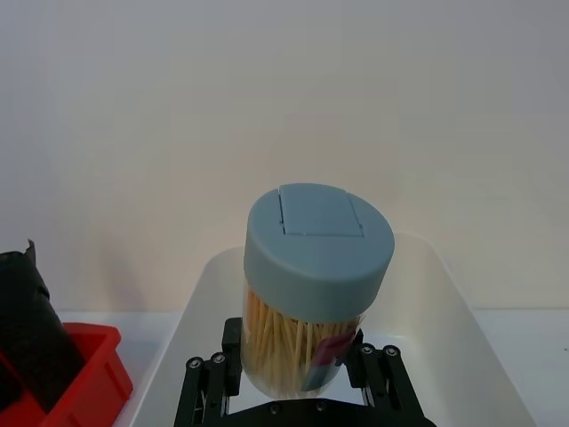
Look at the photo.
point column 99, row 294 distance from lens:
0.437m
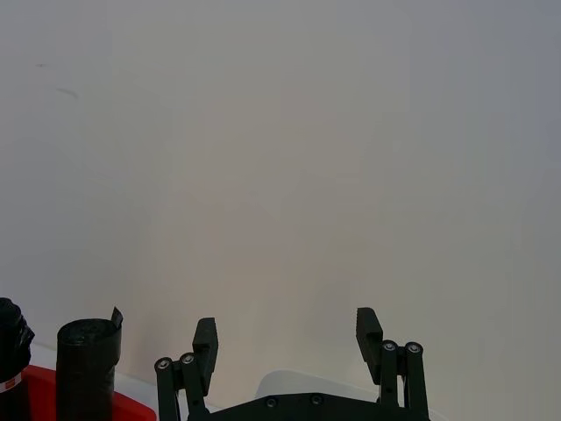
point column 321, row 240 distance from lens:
0.346m
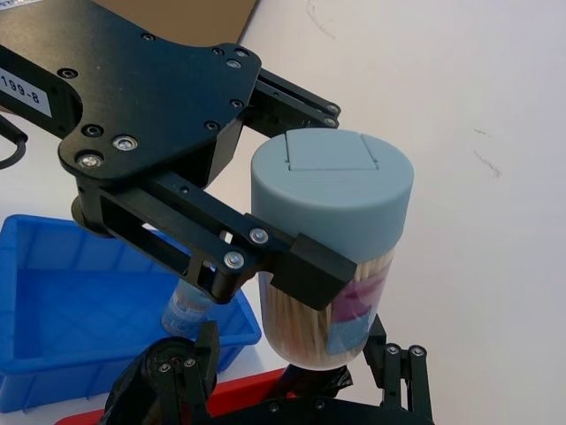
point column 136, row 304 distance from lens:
0.415m
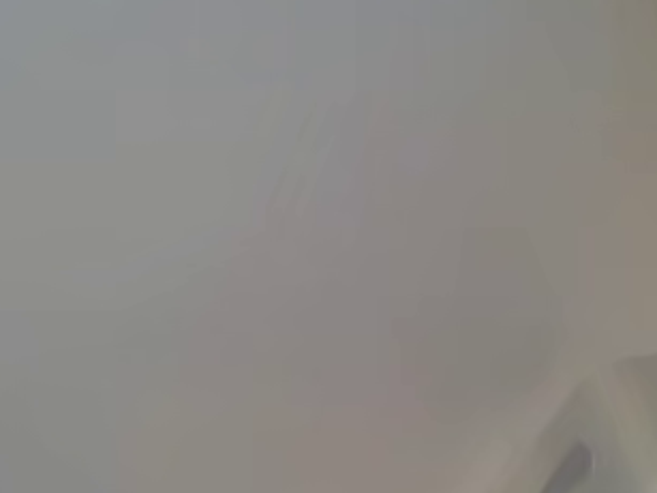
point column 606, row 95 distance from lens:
0.731m
